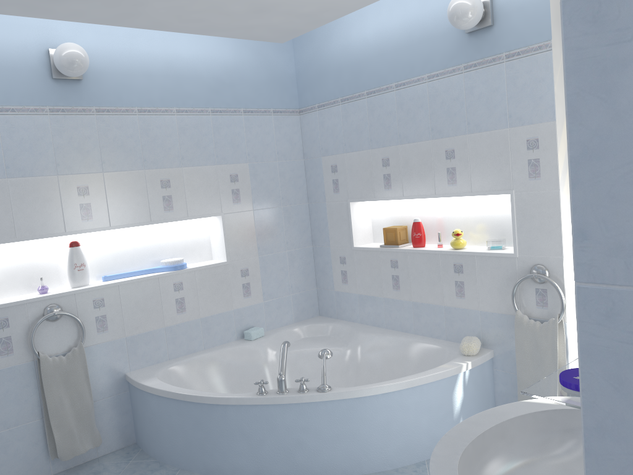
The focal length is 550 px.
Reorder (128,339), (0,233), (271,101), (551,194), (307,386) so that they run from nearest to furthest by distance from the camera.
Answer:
(551,194), (0,233), (128,339), (307,386), (271,101)

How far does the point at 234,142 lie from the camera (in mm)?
3795

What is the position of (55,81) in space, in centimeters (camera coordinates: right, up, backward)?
(-146, 87, -306)

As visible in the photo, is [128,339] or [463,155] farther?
[128,339]

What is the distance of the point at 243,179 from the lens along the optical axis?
3847mm

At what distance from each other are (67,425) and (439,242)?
2406 mm

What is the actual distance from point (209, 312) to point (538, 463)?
2645 mm

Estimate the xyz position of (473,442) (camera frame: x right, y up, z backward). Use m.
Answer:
(0.38, -0.49, -1.32)

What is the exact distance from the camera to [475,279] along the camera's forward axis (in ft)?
10.3

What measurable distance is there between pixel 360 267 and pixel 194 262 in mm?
1165

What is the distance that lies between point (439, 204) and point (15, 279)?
257cm

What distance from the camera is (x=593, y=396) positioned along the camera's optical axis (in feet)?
2.18

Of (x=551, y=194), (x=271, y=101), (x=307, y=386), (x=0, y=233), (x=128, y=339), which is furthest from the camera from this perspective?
(x=271, y=101)

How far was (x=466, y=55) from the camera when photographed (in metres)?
2.98

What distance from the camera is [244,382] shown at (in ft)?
11.9

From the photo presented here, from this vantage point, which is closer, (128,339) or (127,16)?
(127,16)

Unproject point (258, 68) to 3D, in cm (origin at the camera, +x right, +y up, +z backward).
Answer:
(-42, 120, -391)

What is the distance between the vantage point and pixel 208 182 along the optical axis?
3.67m

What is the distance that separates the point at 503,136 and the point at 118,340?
2.50 metres

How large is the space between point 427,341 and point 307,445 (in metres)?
1.05

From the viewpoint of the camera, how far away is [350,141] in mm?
3768

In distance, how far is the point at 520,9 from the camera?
271 cm

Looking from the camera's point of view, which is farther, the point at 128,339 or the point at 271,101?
the point at 271,101
